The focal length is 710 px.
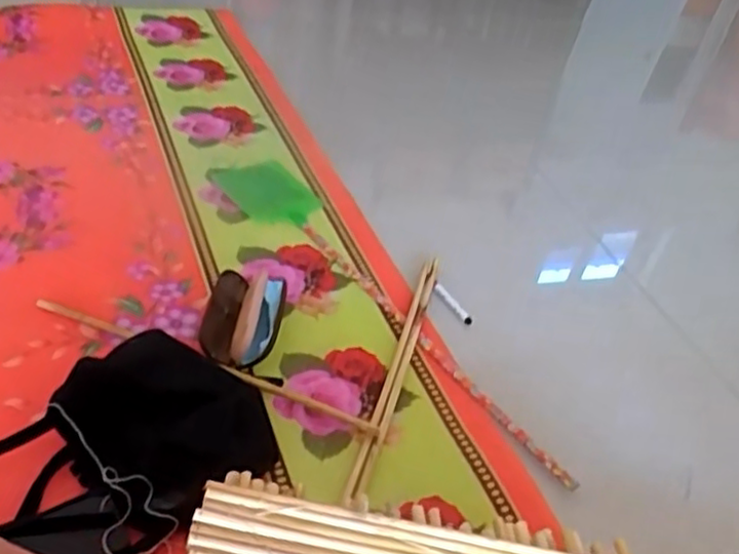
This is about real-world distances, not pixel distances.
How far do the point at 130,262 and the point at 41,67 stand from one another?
0.602 meters

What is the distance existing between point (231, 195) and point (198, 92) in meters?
0.347

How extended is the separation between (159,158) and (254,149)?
6.76 inches

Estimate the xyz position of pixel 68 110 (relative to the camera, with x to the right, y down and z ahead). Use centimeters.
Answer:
(-54.6, -30.2, 128.0)

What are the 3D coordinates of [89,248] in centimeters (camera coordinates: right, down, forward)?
(-40.8, -4.1, 103.1)

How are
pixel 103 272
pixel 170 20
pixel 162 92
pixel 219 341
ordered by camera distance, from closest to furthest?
pixel 219 341, pixel 103 272, pixel 162 92, pixel 170 20

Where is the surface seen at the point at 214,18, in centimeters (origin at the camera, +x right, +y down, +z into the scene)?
(-36.2, -60.1, 164.3)

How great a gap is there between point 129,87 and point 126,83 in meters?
0.015

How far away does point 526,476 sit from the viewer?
841mm

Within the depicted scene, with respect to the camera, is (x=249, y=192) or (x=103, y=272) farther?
(x=249, y=192)

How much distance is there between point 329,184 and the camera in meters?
1.357

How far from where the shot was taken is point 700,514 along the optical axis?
86.6 centimetres

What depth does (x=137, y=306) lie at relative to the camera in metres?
0.943

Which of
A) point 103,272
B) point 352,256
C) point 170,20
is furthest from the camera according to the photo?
point 170,20

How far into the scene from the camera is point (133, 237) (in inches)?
41.77

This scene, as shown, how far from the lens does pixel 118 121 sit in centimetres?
127.0

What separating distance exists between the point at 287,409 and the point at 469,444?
22.5 centimetres

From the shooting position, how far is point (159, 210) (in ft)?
3.696

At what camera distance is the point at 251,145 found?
4.308 ft

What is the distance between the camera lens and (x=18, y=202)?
1.062 metres

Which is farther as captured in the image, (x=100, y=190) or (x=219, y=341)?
(x=100, y=190)

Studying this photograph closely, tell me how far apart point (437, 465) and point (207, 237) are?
50.5 cm

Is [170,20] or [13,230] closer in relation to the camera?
[13,230]
